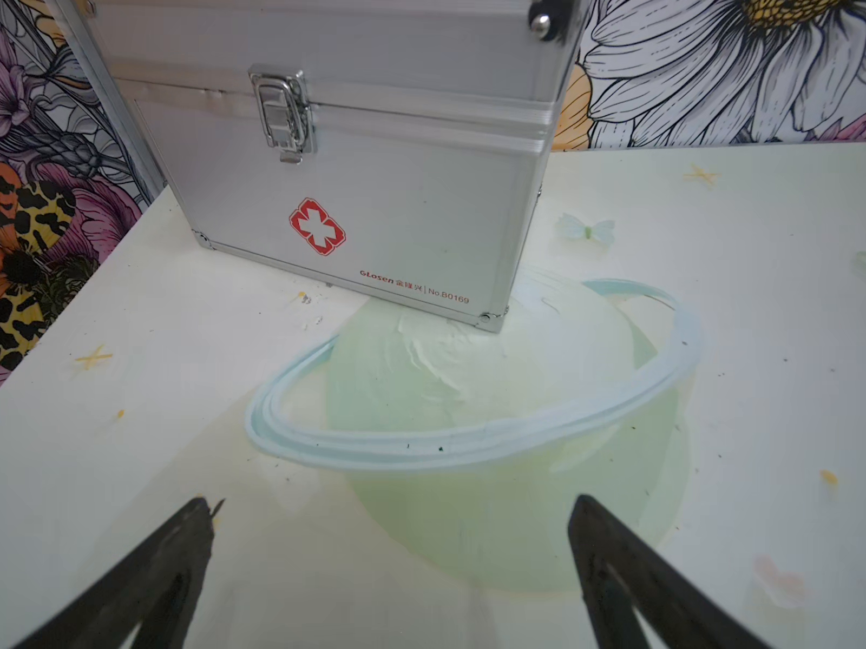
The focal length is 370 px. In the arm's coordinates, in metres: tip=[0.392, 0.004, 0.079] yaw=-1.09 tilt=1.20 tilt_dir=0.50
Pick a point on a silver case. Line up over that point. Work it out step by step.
Silver case: at (392, 196)
Going straight down, the gripper lands at: (404, 573)
Gap right in the image ≈ -0.001 m
Gap up in the image ≈ 0.141 m
Image right, in the arm's axes = (cos(yaw), sin(yaw)) = (cos(-1.09), sin(-1.09)) = (0.462, -0.887)
Image up, in the arm's axes = (-sin(yaw), cos(yaw)) = (0.887, 0.462)
Move = gap right · image right + gap up · image up = -0.001 · (0.462, -0.887) + 0.141 · (0.887, 0.462) = (0.125, 0.066) m
Target = tip + move = (0.392, 0.004) + (0.125, 0.066) = (0.517, 0.070) m
Distance to move = √(0.125² + 0.066²) = 0.141 m
Already lined up (within 0.02 m)? 0.141 ≥ 0.02, so no
